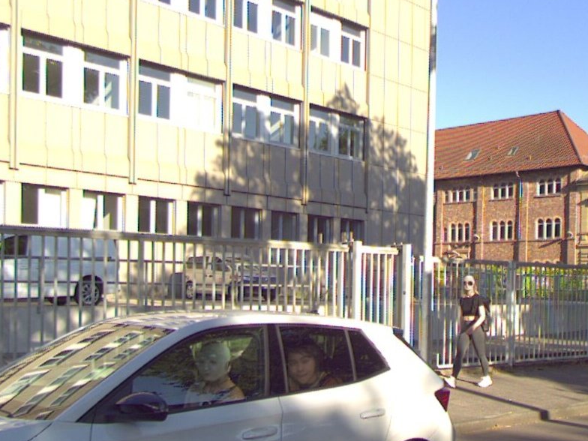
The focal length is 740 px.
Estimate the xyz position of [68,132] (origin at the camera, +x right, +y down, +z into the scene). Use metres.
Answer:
(-8.37, -3.11, 28.65)

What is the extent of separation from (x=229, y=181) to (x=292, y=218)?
4.51m

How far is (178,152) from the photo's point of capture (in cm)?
3186

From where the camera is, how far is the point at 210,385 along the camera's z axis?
4.12m

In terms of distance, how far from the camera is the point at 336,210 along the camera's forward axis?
37.9 m

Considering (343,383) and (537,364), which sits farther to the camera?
(537,364)

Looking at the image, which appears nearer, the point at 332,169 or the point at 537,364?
the point at 537,364

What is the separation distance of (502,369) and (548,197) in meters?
53.3

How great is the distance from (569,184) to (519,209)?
194 inches

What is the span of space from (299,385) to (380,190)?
3596 centimetres

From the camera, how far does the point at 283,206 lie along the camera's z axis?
117ft

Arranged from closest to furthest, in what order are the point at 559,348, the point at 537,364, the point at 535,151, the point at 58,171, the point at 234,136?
the point at 537,364
the point at 559,348
the point at 58,171
the point at 234,136
the point at 535,151

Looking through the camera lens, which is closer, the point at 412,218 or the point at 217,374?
the point at 217,374

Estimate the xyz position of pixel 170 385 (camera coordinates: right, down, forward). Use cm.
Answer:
(-81, 104, 486)

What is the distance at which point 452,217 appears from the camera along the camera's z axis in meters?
69.5

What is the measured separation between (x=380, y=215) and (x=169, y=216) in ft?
43.0

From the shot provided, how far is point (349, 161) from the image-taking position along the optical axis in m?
39.0

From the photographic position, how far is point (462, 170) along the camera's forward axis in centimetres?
6863

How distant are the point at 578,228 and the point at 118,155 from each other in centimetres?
4305

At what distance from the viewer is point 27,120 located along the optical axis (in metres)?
27.6

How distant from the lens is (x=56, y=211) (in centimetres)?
2869

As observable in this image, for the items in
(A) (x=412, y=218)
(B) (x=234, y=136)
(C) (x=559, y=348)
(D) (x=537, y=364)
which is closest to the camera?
(D) (x=537, y=364)

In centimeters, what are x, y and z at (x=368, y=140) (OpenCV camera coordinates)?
(397, -401, 3976)
